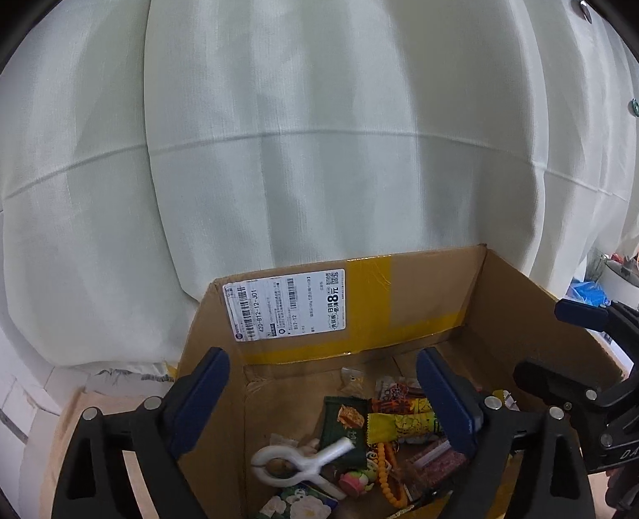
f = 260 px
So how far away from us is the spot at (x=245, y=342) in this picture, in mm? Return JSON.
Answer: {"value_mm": 270}
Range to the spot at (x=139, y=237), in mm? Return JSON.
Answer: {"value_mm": 183}
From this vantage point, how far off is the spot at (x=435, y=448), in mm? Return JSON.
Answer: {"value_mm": 174}
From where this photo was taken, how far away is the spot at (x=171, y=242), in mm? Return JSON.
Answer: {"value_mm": 200}
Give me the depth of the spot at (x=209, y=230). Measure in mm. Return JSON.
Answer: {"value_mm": 206}
